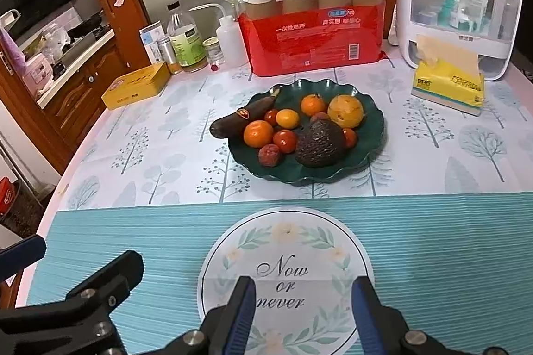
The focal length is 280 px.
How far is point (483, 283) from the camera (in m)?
0.28
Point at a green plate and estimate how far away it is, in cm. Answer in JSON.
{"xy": [370, 132], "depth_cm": 40.2}
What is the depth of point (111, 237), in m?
0.37
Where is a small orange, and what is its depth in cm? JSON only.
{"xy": [259, 132], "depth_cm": 40.1}
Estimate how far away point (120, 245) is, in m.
0.36
